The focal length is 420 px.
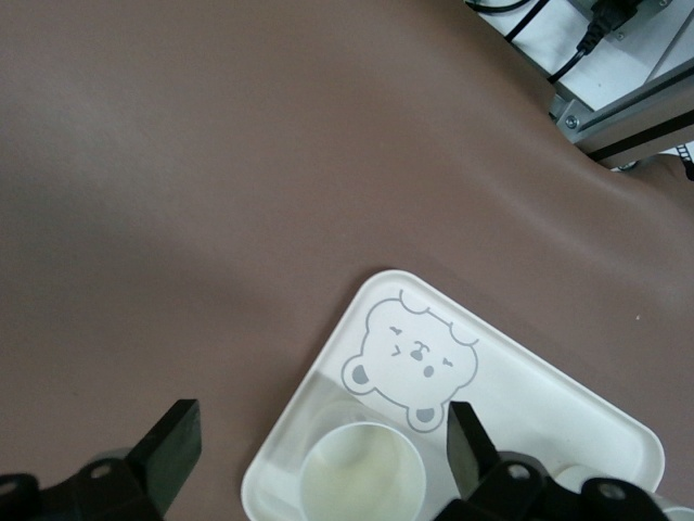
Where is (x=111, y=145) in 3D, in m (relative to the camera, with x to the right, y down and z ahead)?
(-0.180, -0.090, 0.314)

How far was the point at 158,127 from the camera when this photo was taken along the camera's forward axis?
31.9cm

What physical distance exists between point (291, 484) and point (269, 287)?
0.486 feet

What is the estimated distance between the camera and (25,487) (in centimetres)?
9.8

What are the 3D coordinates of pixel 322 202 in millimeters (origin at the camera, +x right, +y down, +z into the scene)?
(-22, -50, 335)

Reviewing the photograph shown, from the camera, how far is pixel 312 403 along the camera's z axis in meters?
0.321

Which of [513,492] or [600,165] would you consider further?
[600,165]

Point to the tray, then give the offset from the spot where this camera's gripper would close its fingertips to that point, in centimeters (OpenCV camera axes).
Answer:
[542, 380], offset (17.2, 3.4, 18.6)

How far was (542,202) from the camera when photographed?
362mm

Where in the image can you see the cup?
(362, 475)

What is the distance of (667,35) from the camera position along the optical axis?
0.390 meters

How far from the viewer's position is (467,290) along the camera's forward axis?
34.9 cm

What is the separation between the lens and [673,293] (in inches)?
14.83

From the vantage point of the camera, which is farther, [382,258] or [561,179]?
[561,179]

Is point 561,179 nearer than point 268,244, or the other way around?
point 268,244

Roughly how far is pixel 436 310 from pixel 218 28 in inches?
11.16

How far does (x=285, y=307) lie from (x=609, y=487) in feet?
0.842

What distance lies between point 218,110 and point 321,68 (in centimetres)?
8.9

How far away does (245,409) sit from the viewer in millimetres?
318
